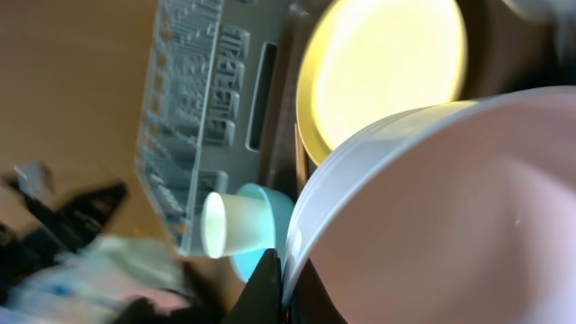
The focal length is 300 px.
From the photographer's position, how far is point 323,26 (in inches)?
12.69

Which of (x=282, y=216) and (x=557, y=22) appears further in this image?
(x=282, y=216)

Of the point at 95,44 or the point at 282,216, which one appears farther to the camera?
the point at 95,44

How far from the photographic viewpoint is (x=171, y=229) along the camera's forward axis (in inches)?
19.49

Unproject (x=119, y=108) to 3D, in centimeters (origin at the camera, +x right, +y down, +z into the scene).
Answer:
(-50.5, -16.1, 89.4)

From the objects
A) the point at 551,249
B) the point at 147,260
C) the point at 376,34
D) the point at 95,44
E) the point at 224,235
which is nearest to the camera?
the point at 551,249

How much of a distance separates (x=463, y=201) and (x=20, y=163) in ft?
3.48

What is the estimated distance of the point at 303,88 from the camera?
0.35 m

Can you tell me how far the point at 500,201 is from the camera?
11.8 centimetres

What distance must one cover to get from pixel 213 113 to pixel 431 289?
1.079ft

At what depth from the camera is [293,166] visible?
38.2cm

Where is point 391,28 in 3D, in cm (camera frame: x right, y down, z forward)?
(9.1, -11.7, 26.6)

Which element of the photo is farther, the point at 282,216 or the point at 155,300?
the point at 155,300

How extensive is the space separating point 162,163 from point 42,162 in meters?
0.40

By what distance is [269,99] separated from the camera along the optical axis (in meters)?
0.42

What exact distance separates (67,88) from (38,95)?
7.2cm

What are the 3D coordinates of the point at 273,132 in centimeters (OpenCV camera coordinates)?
(-2.0, -4.1, 42.5)

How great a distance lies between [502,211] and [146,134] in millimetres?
807

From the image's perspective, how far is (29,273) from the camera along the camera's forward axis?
1.247 feet

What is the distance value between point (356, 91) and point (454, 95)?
0.10 m

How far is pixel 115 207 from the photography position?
406mm

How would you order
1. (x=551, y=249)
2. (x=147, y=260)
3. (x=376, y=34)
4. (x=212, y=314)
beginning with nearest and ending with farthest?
(x=551, y=249) < (x=376, y=34) < (x=212, y=314) < (x=147, y=260)

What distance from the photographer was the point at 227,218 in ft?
1.10
